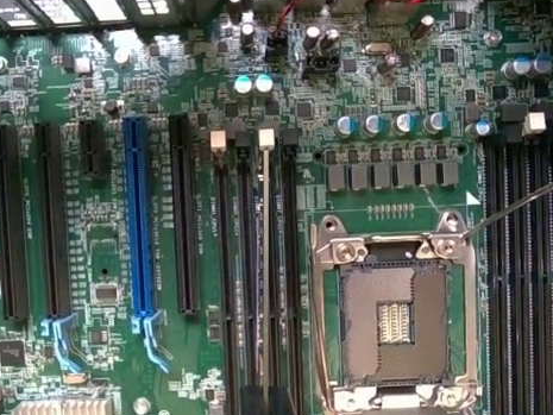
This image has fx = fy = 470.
Q1. If the camera image is displayed rotated a half-turn, which side, left or right, would the square metal processor socket be on relative to the ram?
A1. left

Q2. Suppose the ram is pushed on its right side, camera view. Does it slide toward the square metal processor socket?
A2. no

